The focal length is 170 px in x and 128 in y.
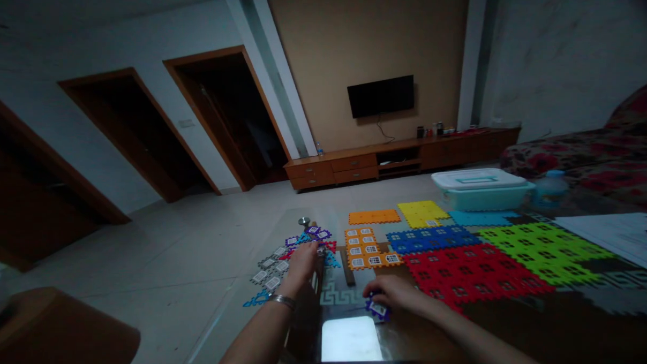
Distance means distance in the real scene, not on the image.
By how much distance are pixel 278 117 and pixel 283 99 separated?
250mm

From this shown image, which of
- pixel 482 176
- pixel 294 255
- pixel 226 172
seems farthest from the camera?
pixel 226 172

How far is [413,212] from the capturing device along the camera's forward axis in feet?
2.171

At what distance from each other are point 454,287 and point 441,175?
1.723ft

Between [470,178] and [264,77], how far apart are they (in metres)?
2.101

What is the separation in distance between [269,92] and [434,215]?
2.096m

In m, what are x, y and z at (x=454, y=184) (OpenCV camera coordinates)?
(0.492, 0.012, 0.605)

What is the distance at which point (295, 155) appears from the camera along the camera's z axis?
2214 mm

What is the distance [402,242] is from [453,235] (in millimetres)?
158

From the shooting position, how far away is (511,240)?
1.466ft

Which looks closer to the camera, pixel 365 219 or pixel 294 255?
pixel 294 255

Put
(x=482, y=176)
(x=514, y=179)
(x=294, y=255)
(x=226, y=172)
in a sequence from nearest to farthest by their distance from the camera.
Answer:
(x=294, y=255)
(x=514, y=179)
(x=482, y=176)
(x=226, y=172)

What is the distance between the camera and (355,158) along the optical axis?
184.7 cm

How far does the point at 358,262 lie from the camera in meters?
0.475

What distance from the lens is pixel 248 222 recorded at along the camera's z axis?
73.82 inches

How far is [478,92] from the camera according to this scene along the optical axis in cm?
179.9

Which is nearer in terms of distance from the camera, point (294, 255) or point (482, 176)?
point (294, 255)

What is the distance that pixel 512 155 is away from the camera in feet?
3.425

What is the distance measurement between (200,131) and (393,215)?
2.560m

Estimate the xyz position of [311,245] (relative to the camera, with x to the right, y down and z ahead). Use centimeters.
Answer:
(-3.2, 23.1, 47.0)

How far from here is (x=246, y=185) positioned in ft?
9.609

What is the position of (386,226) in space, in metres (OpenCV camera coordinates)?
(0.230, 0.217, 0.610)
